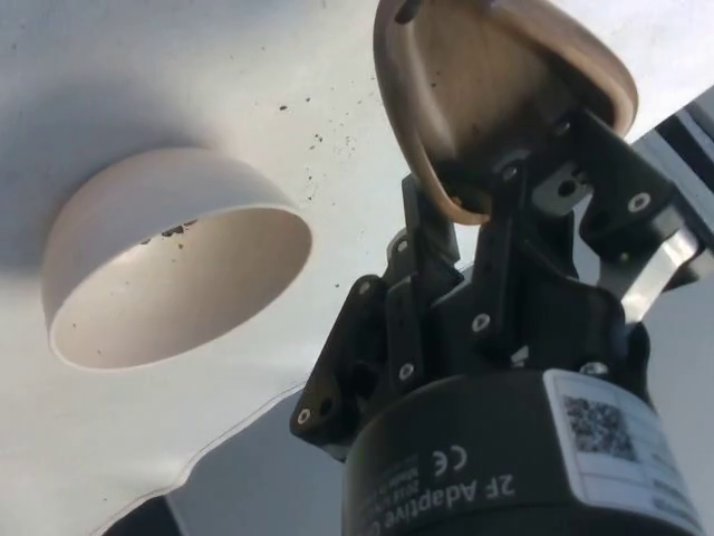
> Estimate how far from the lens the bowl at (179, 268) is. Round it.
I'd say 35 cm.
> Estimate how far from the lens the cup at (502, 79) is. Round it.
I'd say 20 cm.
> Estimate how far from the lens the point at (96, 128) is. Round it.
I'd say 26 cm.
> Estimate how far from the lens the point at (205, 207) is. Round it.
I'd say 26 cm.
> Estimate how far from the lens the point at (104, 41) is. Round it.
I'd say 23 cm.
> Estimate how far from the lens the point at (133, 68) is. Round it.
I'd say 25 cm.
